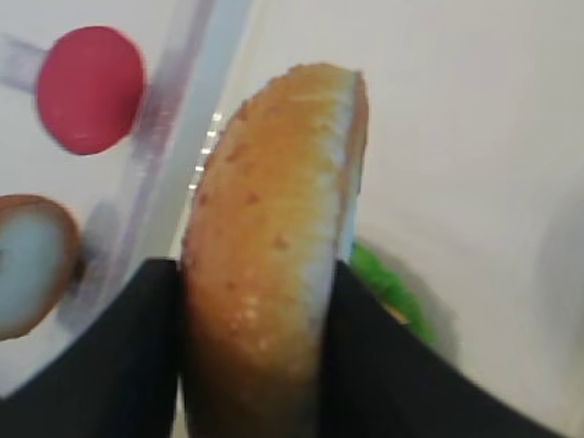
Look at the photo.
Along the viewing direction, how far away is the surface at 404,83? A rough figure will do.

0.36 metres

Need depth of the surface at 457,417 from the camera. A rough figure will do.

0.07 metres

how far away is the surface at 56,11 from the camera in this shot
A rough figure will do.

0.48 metres

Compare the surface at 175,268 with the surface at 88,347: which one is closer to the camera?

the surface at 88,347

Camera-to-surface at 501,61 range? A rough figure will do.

0.34 metres

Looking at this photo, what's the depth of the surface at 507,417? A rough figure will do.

0.07 metres

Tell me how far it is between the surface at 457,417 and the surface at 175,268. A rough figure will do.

0.06 metres

